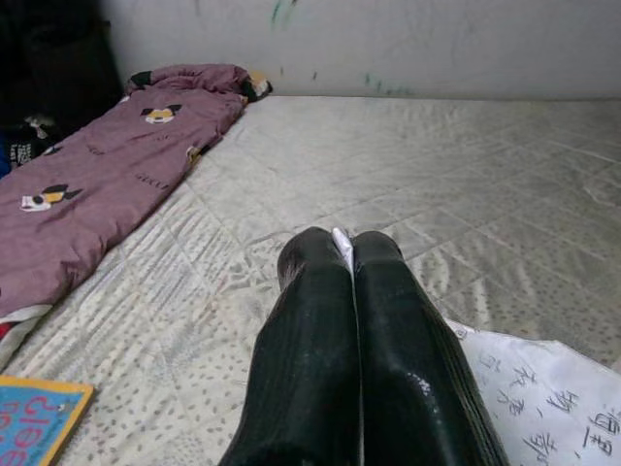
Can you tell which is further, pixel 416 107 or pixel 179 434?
pixel 416 107

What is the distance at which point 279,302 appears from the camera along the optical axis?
0.072 metres

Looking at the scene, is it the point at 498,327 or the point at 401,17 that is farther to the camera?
the point at 401,17

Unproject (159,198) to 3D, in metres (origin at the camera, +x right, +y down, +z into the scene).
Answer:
(-0.329, -0.068, 0.858)

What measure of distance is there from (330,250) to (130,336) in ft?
1.881

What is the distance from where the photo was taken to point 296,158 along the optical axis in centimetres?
98.7

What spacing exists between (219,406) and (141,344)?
163 millimetres

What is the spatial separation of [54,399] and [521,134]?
1132 mm

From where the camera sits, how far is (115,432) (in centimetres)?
45.9

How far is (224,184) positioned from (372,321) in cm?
87.4

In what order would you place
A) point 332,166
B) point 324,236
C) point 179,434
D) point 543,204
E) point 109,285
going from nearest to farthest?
1. point 324,236
2. point 179,434
3. point 109,285
4. point 543,204
5. point 332,166

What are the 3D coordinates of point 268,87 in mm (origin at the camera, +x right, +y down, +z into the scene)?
(-148, -503, 1390)

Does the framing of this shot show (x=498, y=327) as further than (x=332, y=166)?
No

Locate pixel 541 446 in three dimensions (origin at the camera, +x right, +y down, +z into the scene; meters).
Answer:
(0.057, 0.053, 0.097)

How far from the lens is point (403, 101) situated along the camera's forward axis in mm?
1273

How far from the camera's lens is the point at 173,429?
0.456 metres

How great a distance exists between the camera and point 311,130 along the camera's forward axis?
1.126m

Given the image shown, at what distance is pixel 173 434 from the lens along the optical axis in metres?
0.452

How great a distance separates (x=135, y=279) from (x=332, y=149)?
0.575 m

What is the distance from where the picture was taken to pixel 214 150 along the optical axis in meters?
1.058

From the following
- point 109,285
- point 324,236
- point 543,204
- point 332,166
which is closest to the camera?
point 324,236

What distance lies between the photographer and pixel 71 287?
0.653 meters

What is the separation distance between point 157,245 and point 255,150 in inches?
15.94
